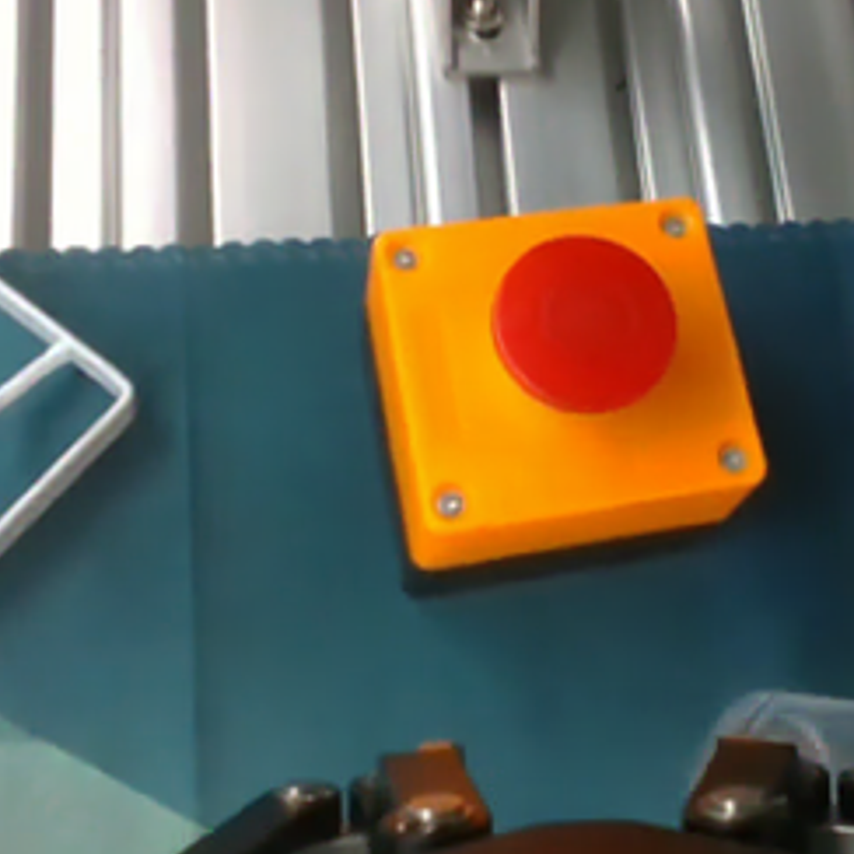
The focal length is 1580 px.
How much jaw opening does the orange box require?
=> It measures about 3.2 inches.
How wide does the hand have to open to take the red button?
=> 1.5 inches wide.
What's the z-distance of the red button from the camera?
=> The red button sits about 13.0 inches away.
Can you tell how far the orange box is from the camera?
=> Around 12.8 inches.
